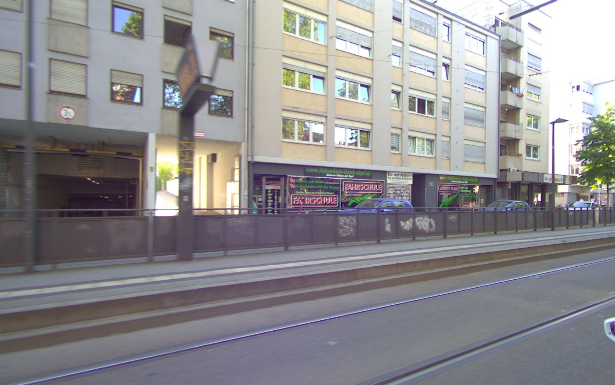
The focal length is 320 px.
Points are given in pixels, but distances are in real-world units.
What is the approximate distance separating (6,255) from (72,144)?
13912 millimetres

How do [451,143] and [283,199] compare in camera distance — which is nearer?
[283,199]

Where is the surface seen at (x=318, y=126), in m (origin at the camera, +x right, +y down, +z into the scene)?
(0.64, -3.80, 19.25)

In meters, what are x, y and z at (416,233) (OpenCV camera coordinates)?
(3.32, 1.20, 9.69)

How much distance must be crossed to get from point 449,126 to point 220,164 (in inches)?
672

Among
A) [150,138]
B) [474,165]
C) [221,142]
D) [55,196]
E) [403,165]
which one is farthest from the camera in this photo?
[55,196]

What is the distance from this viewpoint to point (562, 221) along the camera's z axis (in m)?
14.6

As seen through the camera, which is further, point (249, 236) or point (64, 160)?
point (64, 160)

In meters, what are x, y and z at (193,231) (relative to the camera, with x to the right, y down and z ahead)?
(-2.30, 0.75, 6.45)

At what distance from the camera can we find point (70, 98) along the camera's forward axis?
12.7 m

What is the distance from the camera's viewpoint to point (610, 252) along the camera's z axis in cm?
906

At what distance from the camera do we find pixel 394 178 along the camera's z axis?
21.6 meters

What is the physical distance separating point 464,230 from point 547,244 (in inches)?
93.9

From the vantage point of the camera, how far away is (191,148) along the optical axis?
616 centimetres

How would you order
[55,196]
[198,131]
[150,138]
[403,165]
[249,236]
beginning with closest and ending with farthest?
[249,236], [150,138], [198,131], [403,165], [55,196]

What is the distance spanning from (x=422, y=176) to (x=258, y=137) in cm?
1290

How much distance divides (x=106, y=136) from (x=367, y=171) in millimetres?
14430

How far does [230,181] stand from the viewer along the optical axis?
674 inches

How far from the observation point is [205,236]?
656 cm

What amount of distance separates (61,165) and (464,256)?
25.5m

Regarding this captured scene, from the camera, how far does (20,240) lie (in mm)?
5002

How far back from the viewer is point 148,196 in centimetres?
1415

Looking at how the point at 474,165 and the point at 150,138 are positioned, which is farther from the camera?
the point at 474,165
